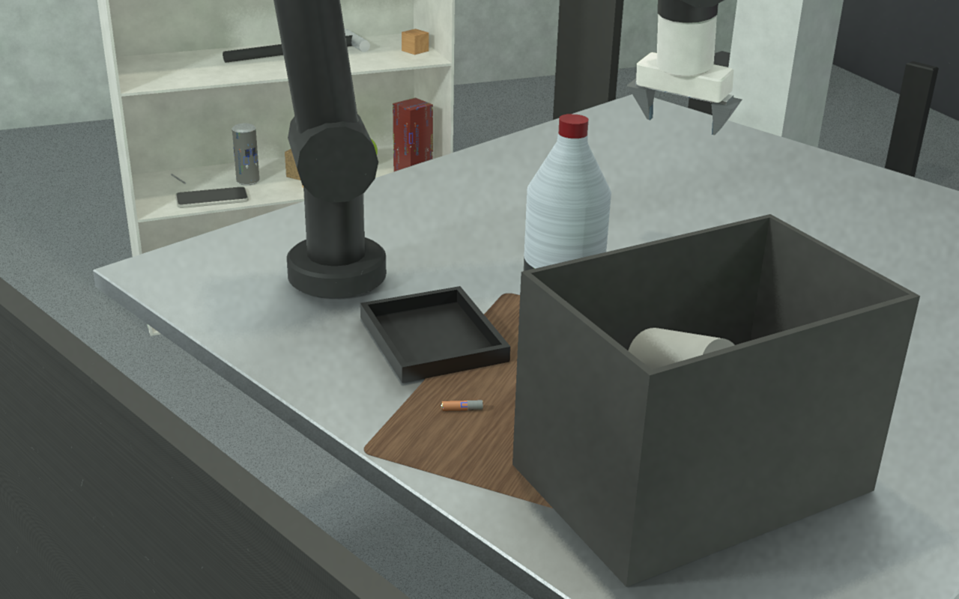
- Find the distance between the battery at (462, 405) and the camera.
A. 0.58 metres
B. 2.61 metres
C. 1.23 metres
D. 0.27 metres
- C
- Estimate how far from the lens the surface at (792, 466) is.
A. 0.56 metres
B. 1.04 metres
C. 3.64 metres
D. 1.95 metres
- B
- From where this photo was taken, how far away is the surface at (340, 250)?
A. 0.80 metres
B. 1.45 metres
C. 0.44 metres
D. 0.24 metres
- B
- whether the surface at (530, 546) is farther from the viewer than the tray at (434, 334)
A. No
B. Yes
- A
